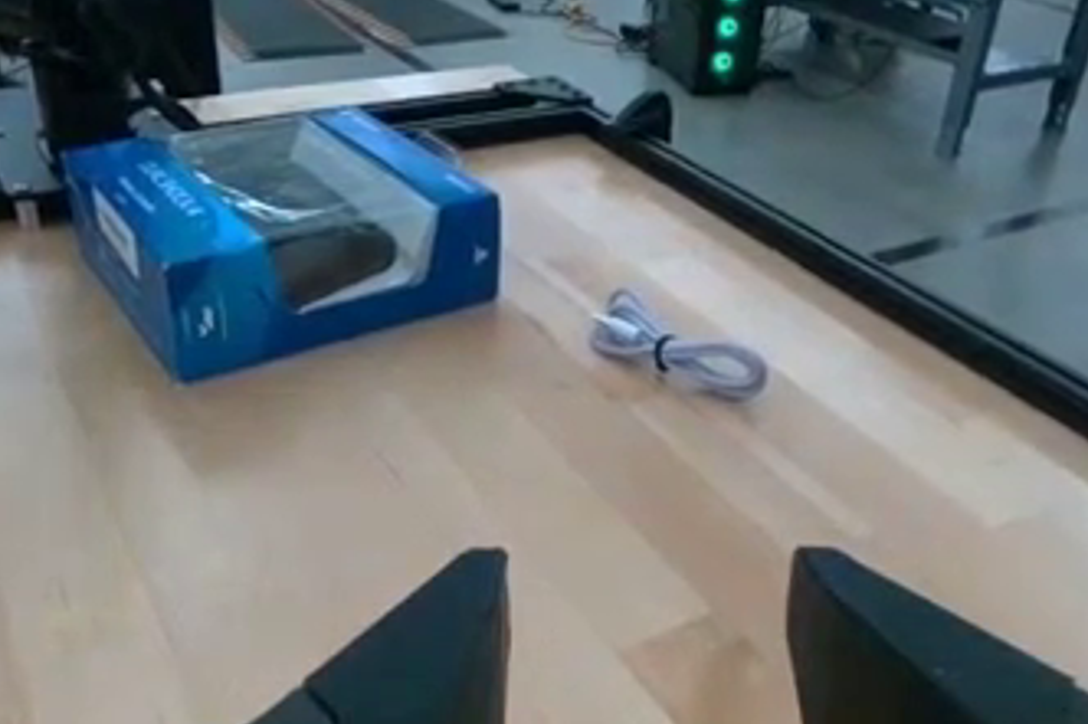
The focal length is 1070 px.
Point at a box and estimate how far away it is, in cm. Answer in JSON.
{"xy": [283, 237], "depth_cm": 52.5}
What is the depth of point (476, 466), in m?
0.482
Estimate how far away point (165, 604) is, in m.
0.398
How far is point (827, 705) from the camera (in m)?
0.094
